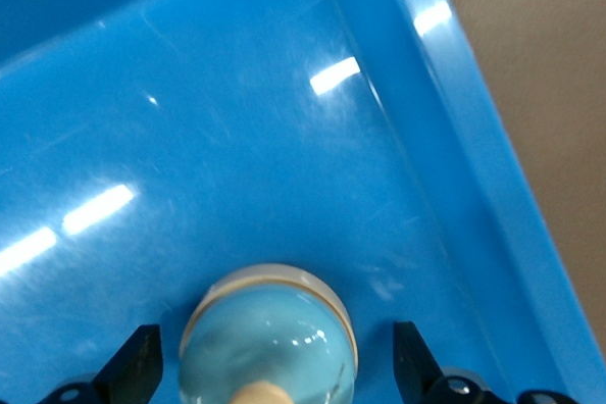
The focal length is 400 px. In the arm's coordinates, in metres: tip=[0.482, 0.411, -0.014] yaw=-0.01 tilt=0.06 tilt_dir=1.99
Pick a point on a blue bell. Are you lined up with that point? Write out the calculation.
Blue bell: at (269, 344)
Spot straight below the gripper: (277, 330)
Offset right in the picture ≈ 0.002 m
Offset up in the picture ≈ 0.016 m, after correcting for the viewing angle (in raw pixels, the point is below the landing spot)
Picture right, in the arm's axes = (cos(yaw), sin(yaw)) = (cos(-0.01), sin(-0.01)) = (1.000, -0.010)
Picture up, in the arm's axes = (-sin(yaw), cos(yaw)) = (0.010, 1.000)
Move = offset right · picture right + offset up · picture up = 0.002 · (1.000, -0.010) + 0.016 · (0.010, 1.000) = (0.002, 0.016) m
New position = tip + move = (0.482, 0.411) + (0.002, 0.016) = (0.484, 0.427) m
Distance to move = √(0.002² + 0.016²) = 0.016 m
Lined up (within 0.02 m)? 0.016 < 0.02, so yes
